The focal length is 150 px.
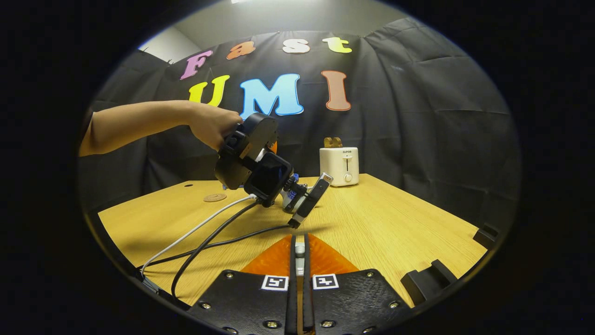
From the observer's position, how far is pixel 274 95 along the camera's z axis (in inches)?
28.08

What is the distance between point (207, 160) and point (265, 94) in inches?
21.73

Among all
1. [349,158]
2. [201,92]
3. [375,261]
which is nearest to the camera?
[375,261]

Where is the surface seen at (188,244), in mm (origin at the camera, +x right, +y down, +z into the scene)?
(-213, 160, 196)

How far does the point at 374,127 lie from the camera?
0.729 metres

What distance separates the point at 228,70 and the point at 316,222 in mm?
1068

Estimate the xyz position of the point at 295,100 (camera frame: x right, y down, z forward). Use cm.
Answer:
(-1.3, -43.2, 72.3)

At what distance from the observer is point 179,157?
70.4 cm

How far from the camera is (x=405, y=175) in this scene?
627mm

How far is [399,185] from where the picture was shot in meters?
0.663

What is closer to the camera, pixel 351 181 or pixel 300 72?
pixel 351 181

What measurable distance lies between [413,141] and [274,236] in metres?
0.763

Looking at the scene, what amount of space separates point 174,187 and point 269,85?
87.3 centimetres

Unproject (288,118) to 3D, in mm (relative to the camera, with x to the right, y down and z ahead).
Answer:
(-47, -311, 737)

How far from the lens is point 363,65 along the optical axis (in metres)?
0.679

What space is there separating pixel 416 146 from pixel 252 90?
3.078ft

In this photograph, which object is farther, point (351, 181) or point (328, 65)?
point (328, 65)

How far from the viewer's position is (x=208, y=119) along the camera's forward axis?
17.8 centimetres

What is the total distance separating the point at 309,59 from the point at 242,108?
554 millimetres

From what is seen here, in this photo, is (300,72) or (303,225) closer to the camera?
(303,225)

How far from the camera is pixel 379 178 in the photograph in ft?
2.460

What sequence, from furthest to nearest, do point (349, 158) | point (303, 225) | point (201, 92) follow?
point (201, 92) → point (349, 158) → point (303, 225)

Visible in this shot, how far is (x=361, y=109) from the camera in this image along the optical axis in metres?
0.748
